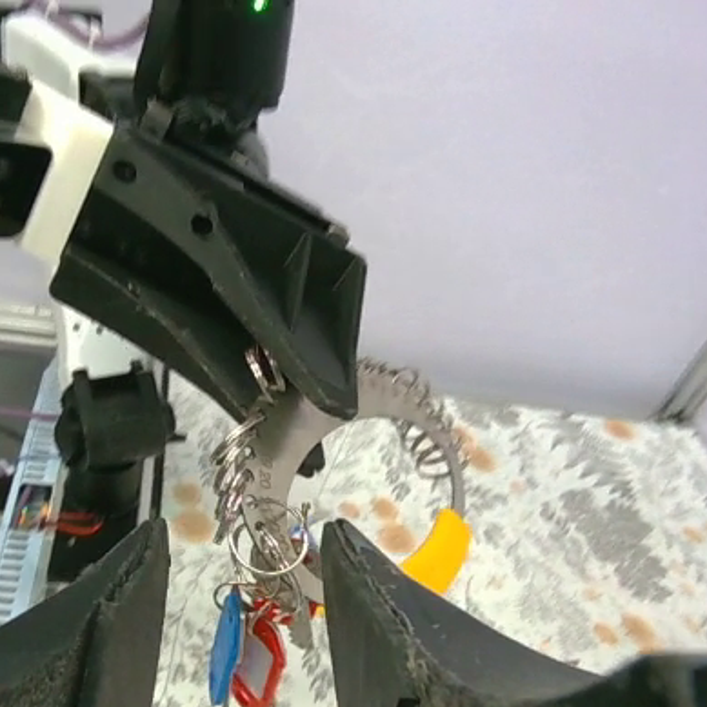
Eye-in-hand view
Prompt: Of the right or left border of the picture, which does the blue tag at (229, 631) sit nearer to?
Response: left

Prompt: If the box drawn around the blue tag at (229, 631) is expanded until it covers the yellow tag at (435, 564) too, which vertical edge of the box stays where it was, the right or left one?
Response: left

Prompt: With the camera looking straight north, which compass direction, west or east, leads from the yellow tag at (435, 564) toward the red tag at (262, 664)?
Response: west

